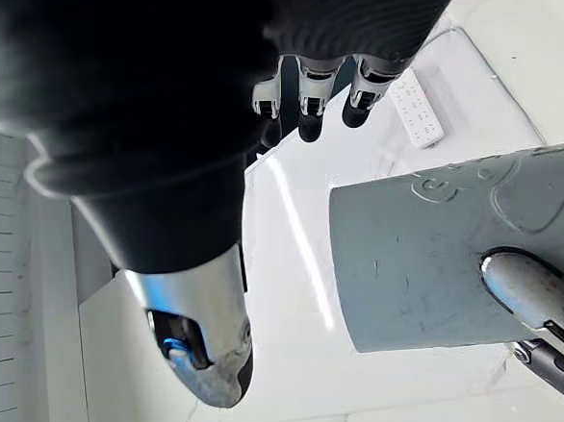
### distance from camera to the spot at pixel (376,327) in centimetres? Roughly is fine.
13 centimeters

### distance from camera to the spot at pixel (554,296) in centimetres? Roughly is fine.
9 centimeters

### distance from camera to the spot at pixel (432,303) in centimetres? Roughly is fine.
12 centimeters

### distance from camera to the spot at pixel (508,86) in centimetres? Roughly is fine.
57 centimeters

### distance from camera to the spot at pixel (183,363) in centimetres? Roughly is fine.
7 centimeters

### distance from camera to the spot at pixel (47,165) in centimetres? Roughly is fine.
5 centimeters

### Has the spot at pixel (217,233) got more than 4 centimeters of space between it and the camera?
Yep

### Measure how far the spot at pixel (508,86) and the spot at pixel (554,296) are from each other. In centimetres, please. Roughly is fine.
65 centimeters

